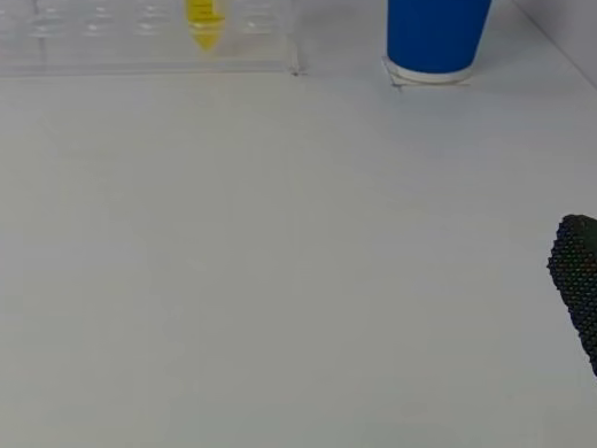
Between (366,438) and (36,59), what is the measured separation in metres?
0.381

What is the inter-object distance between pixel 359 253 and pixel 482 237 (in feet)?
0.208

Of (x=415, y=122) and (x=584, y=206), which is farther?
(x=415, y=122)

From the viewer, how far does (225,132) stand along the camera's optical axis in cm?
45.8

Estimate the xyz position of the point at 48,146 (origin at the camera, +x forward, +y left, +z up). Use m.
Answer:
(0.436, 0.149, 0.046)

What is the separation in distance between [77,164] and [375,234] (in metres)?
0.174

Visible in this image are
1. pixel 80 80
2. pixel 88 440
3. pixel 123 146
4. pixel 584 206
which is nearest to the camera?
pixel 88 440

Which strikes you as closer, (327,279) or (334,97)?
(327,279)

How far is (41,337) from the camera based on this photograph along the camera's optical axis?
30.3 cm

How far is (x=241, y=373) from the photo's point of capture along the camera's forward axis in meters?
0.293

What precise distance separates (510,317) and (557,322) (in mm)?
20

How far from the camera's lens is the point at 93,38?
1.733 feet

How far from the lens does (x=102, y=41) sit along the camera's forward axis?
1.734 ft

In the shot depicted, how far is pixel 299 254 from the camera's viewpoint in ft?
1.181

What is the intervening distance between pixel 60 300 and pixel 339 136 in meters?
0.208

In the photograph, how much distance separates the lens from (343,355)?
12.01 inches

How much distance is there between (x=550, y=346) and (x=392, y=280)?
0.236ft

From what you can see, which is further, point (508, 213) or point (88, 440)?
point (508, 213)

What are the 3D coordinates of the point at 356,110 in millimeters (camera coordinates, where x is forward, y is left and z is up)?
(488, -35, 71)

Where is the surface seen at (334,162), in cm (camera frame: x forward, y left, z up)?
(43.4, -1.9, 3.4)

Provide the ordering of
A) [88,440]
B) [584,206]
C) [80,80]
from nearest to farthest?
[88,440]
[584,206]
[80,80]

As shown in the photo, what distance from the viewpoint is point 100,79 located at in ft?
1.688

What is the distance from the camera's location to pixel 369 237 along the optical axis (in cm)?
37.6
